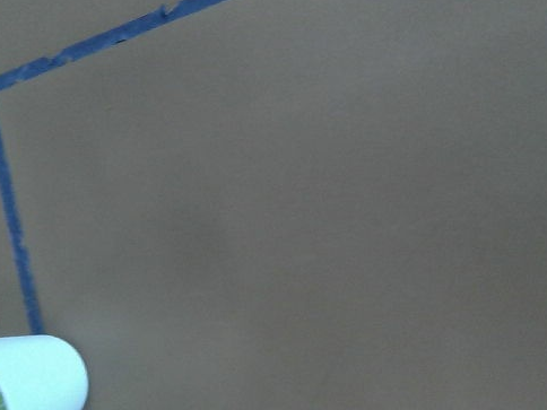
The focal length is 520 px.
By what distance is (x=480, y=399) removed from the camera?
26.8 centimetres

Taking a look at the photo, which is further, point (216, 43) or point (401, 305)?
point (216, 43)

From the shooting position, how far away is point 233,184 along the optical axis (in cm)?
29.8

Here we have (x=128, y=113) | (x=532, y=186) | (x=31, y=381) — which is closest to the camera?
(x=31, y=381)

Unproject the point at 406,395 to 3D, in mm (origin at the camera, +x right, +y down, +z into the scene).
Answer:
(70, 101, 274)

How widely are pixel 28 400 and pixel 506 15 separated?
305mm

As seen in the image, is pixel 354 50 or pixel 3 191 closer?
pixel 354 50

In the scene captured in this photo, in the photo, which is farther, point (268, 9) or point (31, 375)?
point (268, 9)

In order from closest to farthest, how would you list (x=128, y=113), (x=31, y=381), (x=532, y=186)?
1. (x=31, y=381)
2. (x=532, y=186)
3. (x=128, y=113)

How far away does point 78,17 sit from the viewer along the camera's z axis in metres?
0.32

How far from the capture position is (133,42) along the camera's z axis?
1.030ft

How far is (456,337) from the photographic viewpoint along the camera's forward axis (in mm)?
272

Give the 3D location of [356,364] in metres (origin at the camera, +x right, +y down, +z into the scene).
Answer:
(0.045, 0.086, 0.280)

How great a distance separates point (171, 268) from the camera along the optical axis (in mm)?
301

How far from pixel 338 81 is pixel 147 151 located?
11.7 centimetres

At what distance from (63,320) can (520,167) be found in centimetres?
27.1

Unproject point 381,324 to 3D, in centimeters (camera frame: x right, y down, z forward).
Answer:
(5.8, 6.4, 27.9)

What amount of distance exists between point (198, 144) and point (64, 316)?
0.435 ft

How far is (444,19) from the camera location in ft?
0.93

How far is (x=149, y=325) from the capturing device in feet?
0.99

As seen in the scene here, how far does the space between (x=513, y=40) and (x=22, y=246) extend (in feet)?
1.00

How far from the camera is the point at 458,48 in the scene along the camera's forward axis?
28.1cm
